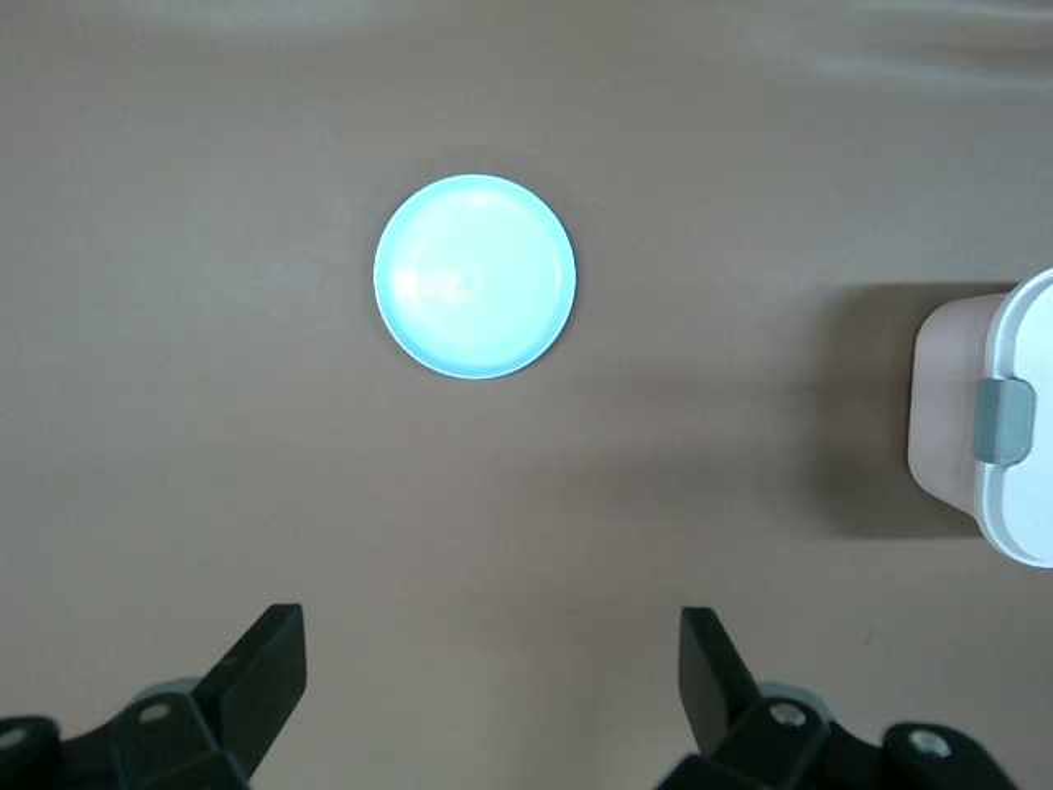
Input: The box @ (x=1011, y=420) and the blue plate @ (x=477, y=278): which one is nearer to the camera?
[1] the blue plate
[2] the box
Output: [2]
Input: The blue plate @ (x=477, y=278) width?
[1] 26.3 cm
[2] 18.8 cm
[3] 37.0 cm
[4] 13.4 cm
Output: [2]
